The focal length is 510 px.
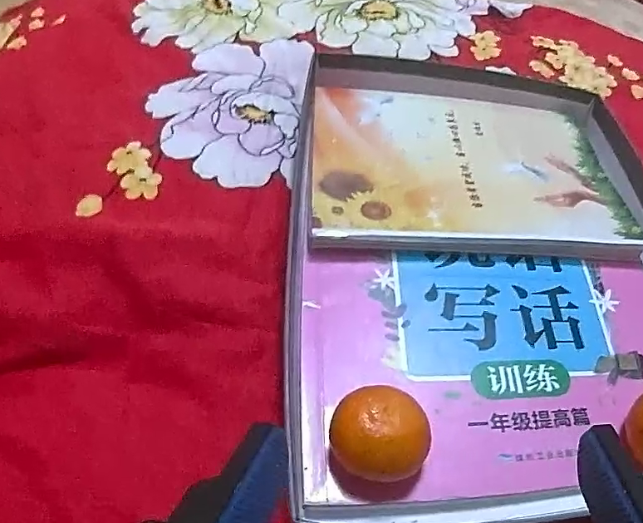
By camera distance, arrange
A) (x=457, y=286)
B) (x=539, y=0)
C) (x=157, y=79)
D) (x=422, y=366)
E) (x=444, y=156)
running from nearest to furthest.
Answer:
1. (x=422, y=366)
2. (x=457, y=286)
3. (x=444, y=156)
4. (x=157, y=79)
5. (x=539, y=0)

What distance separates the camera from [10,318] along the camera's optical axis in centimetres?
23.3

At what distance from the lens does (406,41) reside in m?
0.40

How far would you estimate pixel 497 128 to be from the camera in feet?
1.10

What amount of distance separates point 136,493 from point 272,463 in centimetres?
11.4

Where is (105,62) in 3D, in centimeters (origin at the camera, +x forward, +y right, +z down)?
(36.0, -17.8, -15.5)

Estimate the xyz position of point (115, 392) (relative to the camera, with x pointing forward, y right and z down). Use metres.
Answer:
(0.224, -0.100, 0.059)

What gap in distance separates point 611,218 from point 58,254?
1.066 feet

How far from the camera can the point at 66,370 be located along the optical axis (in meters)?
0.23

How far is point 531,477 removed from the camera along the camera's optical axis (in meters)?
0.19

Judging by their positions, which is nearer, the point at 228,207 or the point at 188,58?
the point at 228,207

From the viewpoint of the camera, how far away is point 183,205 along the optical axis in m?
0.28

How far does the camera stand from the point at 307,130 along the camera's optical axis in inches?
11.64

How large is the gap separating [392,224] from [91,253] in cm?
16.1

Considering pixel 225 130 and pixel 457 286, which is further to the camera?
pixel 225 130

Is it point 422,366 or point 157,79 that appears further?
point 157,79

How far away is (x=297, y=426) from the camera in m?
0.19

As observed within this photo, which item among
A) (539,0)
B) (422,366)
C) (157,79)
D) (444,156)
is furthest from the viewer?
(539,0)

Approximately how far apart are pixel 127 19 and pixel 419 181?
1.009ft

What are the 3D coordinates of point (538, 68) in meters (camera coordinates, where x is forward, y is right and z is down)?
(0.396, 0.181, -0.173)

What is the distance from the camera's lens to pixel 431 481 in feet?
0.64

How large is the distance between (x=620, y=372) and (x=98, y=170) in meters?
0.32

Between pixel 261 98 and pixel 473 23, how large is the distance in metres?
0.22
